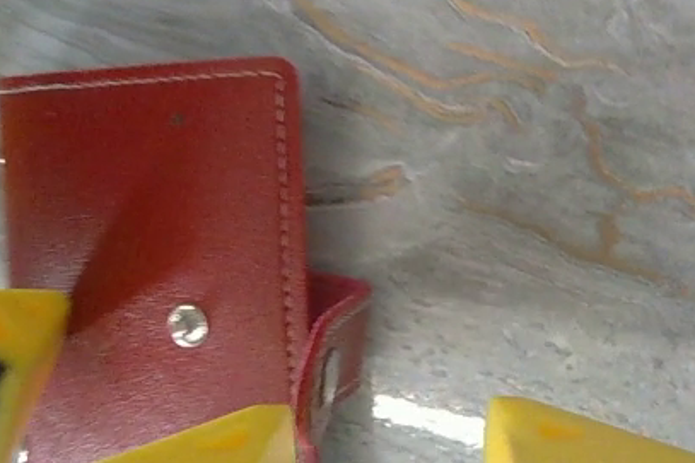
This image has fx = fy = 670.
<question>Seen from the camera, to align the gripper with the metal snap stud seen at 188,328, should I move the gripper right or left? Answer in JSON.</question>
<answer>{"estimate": "left"}</answer>
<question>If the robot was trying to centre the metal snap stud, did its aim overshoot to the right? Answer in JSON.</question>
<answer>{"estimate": "yes"}</answer>
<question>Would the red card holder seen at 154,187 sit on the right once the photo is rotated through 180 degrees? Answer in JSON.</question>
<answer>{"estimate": "yes"}</answer>
